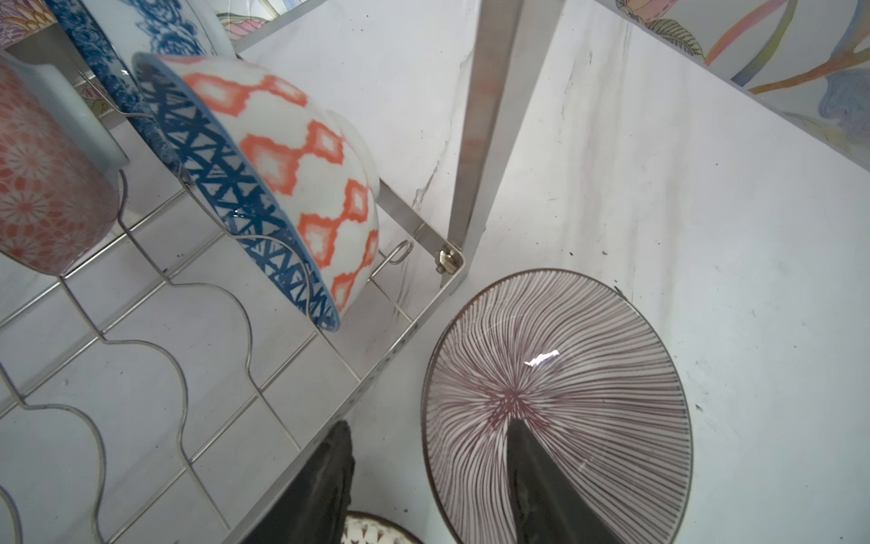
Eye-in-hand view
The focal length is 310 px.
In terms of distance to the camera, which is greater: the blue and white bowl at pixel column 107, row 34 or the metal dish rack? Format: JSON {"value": "blue and white bowl"}
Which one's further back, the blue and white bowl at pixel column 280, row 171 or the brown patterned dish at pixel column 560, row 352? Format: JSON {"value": "brown patterned dish"}
